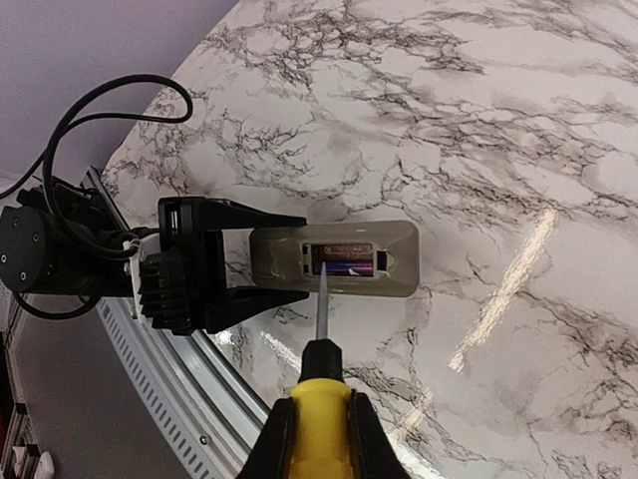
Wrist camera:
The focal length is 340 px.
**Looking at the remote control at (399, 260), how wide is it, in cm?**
Around 4.7 cm, I'd say.

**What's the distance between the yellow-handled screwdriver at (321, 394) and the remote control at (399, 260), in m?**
Approximately 0.132 m.

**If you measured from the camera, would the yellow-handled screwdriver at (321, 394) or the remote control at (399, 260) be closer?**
Pretty sure it's the yellow-handled screwdriver.

